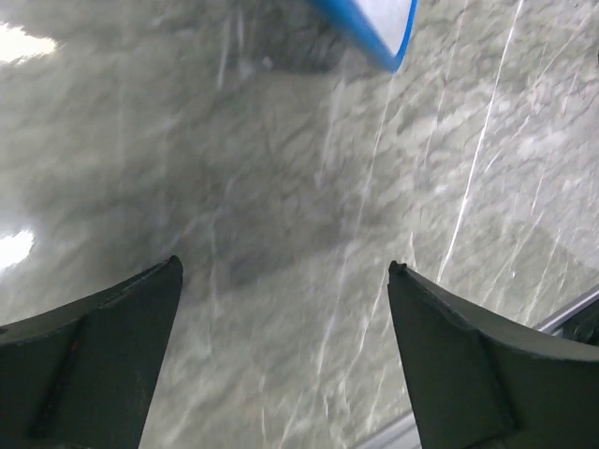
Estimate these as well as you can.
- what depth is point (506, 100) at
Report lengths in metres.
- Approx. 0.217 m.
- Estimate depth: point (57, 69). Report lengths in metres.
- Approx. 0.118 m.
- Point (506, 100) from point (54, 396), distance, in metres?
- Approx. 0.251 m.
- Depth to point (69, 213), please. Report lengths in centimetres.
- Approx. 13.3 cm.
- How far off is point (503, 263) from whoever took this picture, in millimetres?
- Approx. 270 mm.
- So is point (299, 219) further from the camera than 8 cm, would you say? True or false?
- True.
